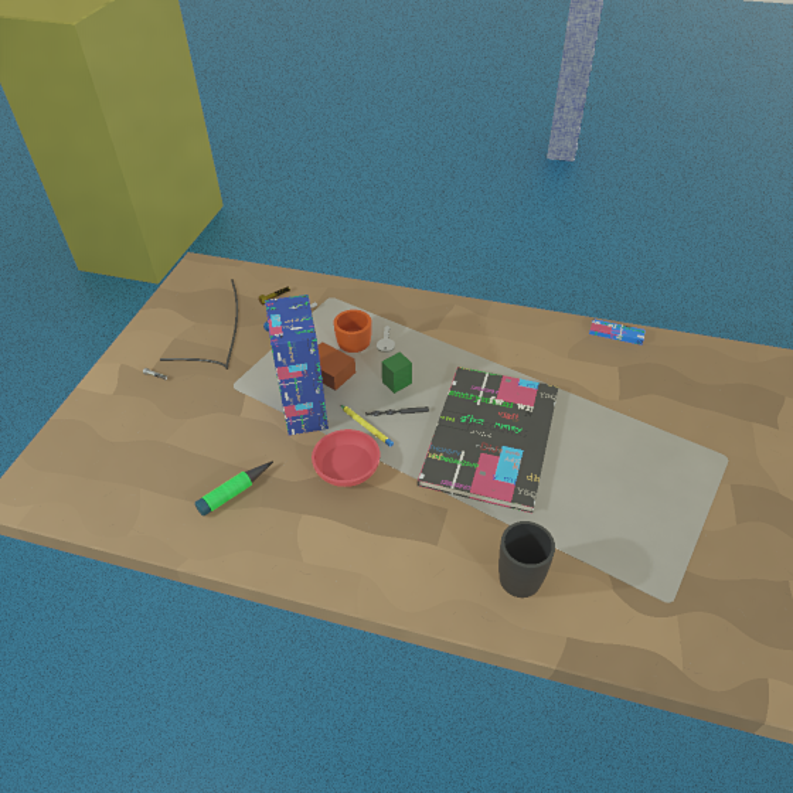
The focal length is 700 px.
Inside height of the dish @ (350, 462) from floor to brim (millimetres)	16
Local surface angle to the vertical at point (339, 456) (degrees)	90
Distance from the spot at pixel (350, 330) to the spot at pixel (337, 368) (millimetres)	96
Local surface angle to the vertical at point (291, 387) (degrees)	0
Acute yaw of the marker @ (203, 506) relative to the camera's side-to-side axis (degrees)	42
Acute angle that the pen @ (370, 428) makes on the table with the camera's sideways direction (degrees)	45
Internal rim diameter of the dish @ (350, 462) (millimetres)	70
